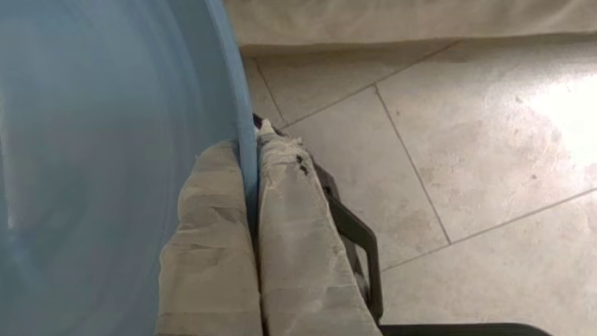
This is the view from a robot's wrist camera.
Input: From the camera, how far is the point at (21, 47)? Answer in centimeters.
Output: 15.7 centimeters
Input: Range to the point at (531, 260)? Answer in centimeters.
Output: 106.3 centimeters
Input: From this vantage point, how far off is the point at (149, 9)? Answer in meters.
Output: 0.145 meters
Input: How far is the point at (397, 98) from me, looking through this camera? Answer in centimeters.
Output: 107.1 centimeters
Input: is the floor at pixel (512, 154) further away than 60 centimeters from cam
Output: yes
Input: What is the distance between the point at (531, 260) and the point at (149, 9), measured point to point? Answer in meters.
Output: 1.043 meters
